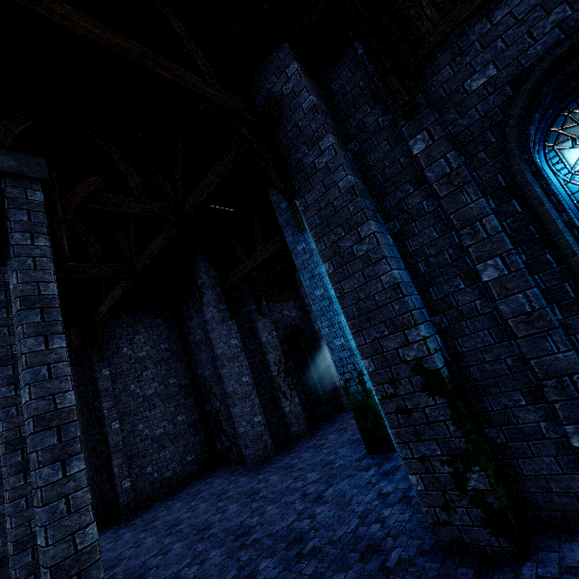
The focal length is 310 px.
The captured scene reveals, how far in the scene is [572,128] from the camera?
357 centimetres

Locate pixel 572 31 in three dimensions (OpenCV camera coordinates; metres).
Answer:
(2.98, -2.72, 3.25)

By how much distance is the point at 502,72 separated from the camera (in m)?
3.65

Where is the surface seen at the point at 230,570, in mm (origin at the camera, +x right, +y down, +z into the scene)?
(-951, 4563, 5029)

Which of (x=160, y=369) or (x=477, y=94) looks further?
(x=160, y=369)

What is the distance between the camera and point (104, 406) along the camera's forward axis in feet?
35.9

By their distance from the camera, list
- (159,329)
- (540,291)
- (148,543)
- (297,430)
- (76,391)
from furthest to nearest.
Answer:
1. (159,329)
2. (297,430)
3. (76,391)
4. (148,543)
5. (540,291)

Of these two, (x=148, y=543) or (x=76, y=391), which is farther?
(x=76, y=391)

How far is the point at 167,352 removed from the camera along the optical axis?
13451 mm

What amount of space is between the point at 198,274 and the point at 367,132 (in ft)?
31.4

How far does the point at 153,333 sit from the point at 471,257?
12.8 metres

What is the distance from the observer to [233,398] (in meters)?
11.5

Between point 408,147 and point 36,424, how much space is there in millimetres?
6113

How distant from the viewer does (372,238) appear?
4262 millimetres

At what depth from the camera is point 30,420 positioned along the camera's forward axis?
3.78 metres

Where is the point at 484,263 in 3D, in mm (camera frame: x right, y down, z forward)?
(2385, -320, 3790)

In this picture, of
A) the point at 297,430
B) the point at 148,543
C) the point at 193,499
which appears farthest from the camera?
the point at 297,430

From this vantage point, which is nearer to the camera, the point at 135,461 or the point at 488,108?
the point at 488,108

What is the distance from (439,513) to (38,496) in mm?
4792

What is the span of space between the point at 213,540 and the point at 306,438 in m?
6.35

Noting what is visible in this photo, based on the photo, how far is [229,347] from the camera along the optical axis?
466 inches

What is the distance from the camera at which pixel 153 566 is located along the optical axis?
615cm

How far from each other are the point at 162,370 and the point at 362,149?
11.9m
